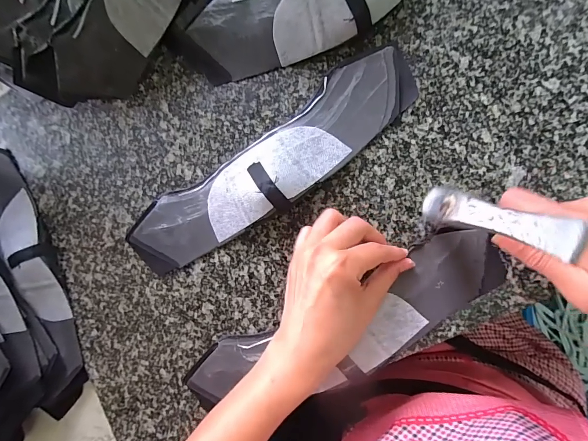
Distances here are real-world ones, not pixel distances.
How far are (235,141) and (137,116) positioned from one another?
113 millimetres

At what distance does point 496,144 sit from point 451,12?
0.125 metres

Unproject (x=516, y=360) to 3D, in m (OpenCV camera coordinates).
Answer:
(0.266, 0.168, 0.392)

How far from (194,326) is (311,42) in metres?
0.302

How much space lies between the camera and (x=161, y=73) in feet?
1.145

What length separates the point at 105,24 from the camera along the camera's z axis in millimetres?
305

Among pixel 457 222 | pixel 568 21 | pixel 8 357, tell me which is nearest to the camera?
pixel 457 222

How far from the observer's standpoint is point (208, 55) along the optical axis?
1.073 feet

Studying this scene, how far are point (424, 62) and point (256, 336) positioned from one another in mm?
306

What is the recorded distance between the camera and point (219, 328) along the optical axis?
0.342 m

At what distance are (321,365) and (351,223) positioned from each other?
0.366 feet

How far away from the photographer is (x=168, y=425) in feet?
1.164

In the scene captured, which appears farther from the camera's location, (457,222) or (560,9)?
(560,9)

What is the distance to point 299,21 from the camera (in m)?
0.287

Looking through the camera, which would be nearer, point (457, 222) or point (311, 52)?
point (457, 222)

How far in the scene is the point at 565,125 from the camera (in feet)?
0.908

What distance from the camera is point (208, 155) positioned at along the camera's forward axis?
1.121 ft

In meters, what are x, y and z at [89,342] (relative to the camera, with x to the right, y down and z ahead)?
(-0.229, 0.136, 0.373)

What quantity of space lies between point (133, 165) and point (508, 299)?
38.8 centimetres

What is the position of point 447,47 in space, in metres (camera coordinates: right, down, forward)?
(0.138, -0.156, 0.295)

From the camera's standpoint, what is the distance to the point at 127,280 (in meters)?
0.362

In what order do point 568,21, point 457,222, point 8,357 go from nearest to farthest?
point 457,222
point 568,21
point 8,357

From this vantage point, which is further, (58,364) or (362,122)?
(58,364)
